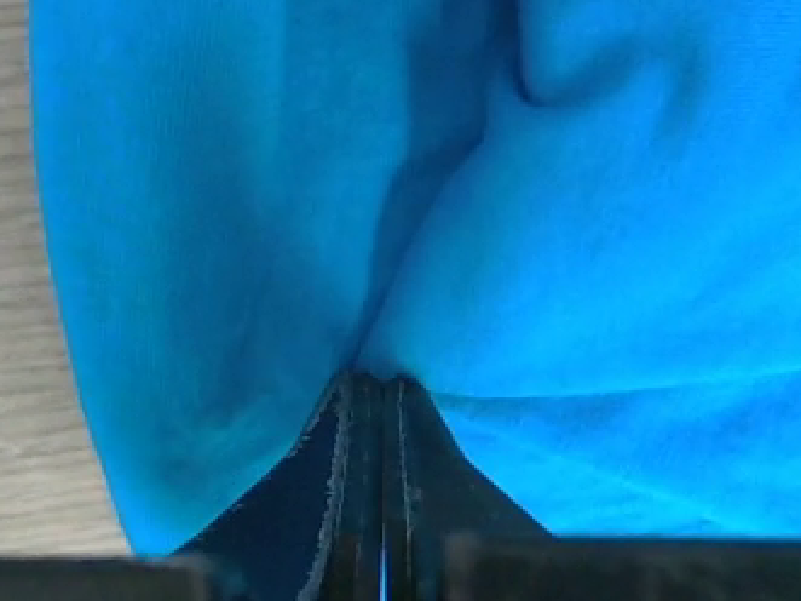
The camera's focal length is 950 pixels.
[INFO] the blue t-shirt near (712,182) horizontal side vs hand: right
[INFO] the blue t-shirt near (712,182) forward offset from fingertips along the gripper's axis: 15 millimetres
